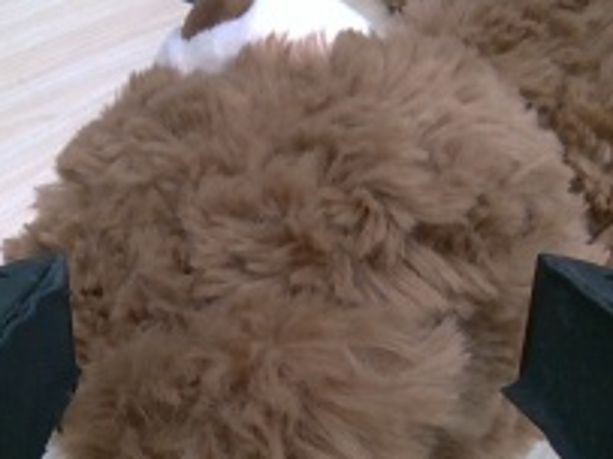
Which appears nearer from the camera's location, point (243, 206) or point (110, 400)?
point (110, 400)

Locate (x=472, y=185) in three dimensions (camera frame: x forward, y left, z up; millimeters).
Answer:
(105, -25, 7)

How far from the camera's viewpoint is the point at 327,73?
13.3 cm

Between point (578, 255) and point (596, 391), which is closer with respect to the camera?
point (596, 391)

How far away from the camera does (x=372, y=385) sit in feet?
0.38

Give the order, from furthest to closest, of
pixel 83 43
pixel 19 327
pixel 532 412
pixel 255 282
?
pixel 83 43
pixel 255 282
pixel 532 412
pixel 19 327

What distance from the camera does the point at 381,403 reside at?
116 mm

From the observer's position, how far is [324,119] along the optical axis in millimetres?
128

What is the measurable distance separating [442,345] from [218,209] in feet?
0.14

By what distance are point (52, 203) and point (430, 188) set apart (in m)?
0.07

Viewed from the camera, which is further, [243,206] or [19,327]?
[243,206]

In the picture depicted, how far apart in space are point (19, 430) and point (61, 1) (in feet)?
0.90

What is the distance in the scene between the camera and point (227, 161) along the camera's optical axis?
113 mm

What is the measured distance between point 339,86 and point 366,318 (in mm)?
46

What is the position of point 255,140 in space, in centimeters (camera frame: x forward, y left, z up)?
(12.6, 1.0, 1.7)

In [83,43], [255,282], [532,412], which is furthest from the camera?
[83,43]

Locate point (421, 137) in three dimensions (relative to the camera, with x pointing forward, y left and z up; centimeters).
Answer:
(12.3, -2.0, 1.7)

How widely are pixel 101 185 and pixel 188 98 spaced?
0.02 m

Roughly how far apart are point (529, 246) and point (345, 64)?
2.01 inches

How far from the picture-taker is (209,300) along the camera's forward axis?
0.330ft

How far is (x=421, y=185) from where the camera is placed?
10.4 centimetres

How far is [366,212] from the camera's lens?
0.377ft

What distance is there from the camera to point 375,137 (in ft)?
0.41
